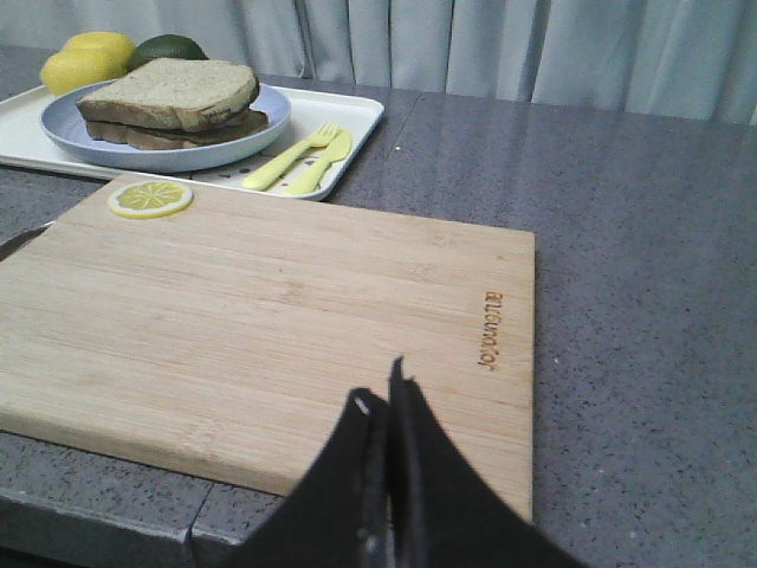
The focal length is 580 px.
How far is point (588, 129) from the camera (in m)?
0.662
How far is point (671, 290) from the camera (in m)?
0.399
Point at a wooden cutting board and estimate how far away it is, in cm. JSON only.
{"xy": [198, 342], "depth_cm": 30.9}
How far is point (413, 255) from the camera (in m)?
0.390
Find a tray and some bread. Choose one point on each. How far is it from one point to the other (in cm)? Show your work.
Tray: at (25, 144), depth: about 54.7 cm
Bread: at (187, 95), depth: about 51.0 cm
Difference in the image plane: about 16.6 cm
Depth difference = 54.7 - 51.0 = 3.7 cm
Straight-line distance = sqrt(difference in the image plane^2 + depth difference^2) = sqrt(16.6^2 + 3.7^2) = 17.0 cm
